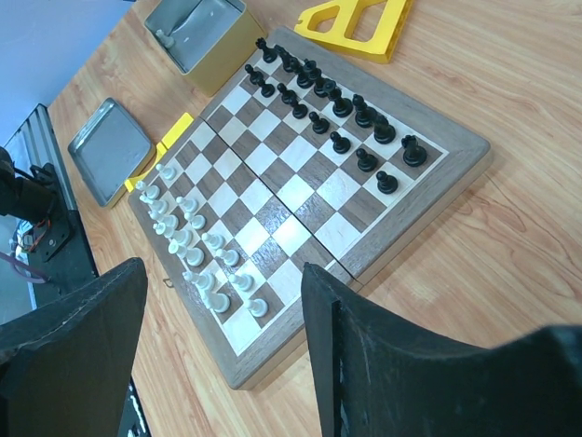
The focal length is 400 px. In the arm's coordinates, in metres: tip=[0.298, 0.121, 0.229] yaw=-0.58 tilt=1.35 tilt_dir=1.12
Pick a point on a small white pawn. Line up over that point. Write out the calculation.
Small white pawn: at (229, 256)
Spot straight below the gripper: (371, 342)
Gap right in the image ≈ -0.118 m
Gap up in the image ≈ 0.087 m
Image right, in the arm's axes = (cos(yaw), sin(yaw)) = (cos(-0.58), sin(-0.58)) = (0.836, -0.548)
Image up, in the arm's axes = (-sin(yaw), cos(yaw)) = (0.548, 0.836)
Move = gap right * image right + gap up * image up = -0.118 * (0.836, -0.548) + 0.087 * (0.548, 0.836) = (-0.051, 0.137) m
Target = tip + move = (0.298, 0.121) + (-0.051, 0.137) = (0.247, 0.258) m
Length of the move = sqrt((-0.051)^2 + 0.137^2) = 0.146 m
Lined up before the move (within 0.02 m)? 0.146 >= 0.02, so no
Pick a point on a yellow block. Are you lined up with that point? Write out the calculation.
Yellow block: at (374, 50)
Spot straight below the gripper: (371, 342)
Gap right in the image ≈ 0.048 m
Gap up in the image ≈ 0.273 m
Image right, in the arm's axes = (cos(yaw), sin(yaw)) = (cos(-0.58), sin(-0.58)) = (0.836, -0.548)
Image up, in the arm's axes = (-sin(yaw), cos(yaw)) = (0.548, 0.836)
Move = gap right * image right + gap up * image up = 0.048 * (0.836, -0.548) + 0.273 * (0.548, 0.836) = (0.190, 0.202) m
Target = tip + move = (0.298, 0.121) + (0.190, 0.202) = (0.488, 0.323) m
Length of the move = sqrt(0.190^2 + 0.202^2) = 0.277 m
Lined up (within 0.02 m)? 0.277 >= 0.02, so no
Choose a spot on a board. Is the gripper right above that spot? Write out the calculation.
Board: at (251, 158)
Spot straight below the gripper: (371, 342)
Gap right in the image ≈ -0.092 m
Gap up in the image ≈ 0.191 m
Image right, in the arm's axes = (cos(yaw), sin(yaw)) = (cos(-0.58), sin(-0.58)) = (0.836, -0.548)
Image up, in the arm's axes = (-sin(yaw), cos(yaw)) = (0.548, 0.836)
Move = gap right * image right + gap up * image up = -0.092 * (0.836, -0.548) + 0.191 * (0.548, 0.836) = (0.028, 0.210) m
Target = tip + move = (0.298, 0.121) + (0.028, 0.210) = (0.326, 0.331) m
Length of the move = sqrt(0.028^2 + 0.210^2) = 0.212 m
Lined up (within 0.02 m)? 0.212 >= 0.02, so no
